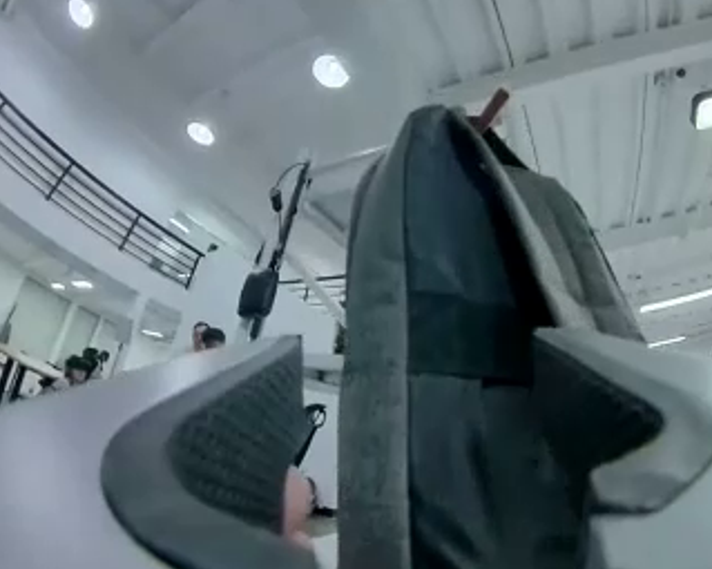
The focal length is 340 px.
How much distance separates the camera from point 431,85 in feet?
5.047

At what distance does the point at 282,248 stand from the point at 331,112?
80.11 inches

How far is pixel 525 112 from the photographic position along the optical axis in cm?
157.6

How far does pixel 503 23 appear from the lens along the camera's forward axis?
1.124 m

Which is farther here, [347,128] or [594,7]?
[347,128]

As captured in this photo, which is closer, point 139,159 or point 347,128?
point 347,128

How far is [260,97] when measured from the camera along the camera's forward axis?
2.404 meters

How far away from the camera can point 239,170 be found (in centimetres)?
338.5

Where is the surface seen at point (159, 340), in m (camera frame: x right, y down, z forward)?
(-2.882, 0.924, 4.974)

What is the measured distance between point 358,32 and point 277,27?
1100 mm

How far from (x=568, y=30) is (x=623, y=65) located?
12.80 inches

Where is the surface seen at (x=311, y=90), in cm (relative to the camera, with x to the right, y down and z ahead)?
(-38.3, -140.9, 223.9)

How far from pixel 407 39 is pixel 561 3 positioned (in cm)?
76.5

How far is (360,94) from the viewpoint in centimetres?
143.0

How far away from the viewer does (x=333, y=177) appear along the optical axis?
0.832 m

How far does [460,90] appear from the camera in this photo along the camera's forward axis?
4.800ft

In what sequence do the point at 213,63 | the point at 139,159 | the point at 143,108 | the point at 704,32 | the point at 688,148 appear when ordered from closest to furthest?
the point at 704,32 < the point at 688,148 < the point at 213,63 < the point at 143,108 < the point at 139,159
